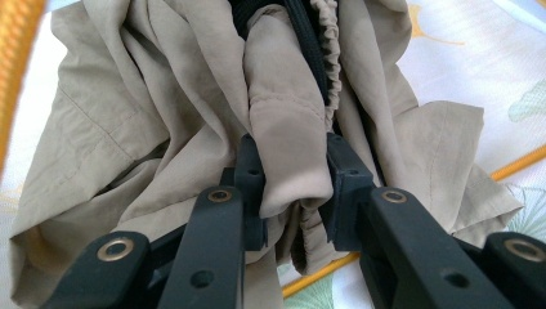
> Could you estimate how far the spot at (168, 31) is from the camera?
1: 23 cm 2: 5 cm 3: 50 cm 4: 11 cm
4
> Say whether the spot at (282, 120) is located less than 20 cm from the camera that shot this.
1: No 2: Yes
2
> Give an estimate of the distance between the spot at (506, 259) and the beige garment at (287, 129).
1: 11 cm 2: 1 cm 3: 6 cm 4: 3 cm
3
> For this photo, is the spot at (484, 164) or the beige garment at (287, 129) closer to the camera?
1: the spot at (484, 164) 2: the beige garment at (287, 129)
2
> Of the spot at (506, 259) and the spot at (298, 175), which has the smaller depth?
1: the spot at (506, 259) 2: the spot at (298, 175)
1
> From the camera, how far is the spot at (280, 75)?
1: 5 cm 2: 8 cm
2
